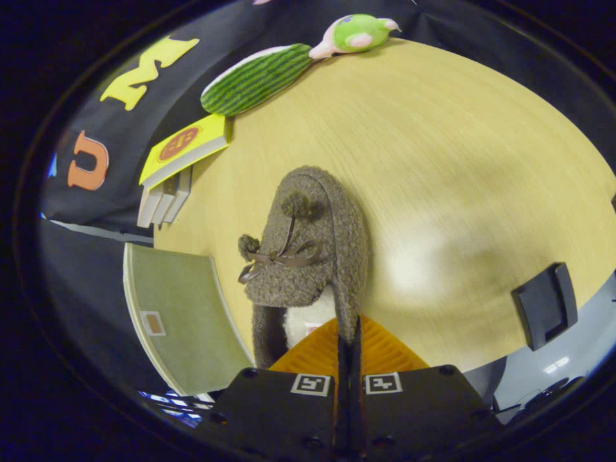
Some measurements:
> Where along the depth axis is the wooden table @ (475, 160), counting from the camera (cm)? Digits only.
13.8
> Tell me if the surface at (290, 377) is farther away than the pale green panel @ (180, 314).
no
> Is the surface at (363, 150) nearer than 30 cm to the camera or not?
yes
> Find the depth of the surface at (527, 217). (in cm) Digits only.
10.0
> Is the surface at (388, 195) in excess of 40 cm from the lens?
no
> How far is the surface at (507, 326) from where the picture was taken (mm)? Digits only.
90
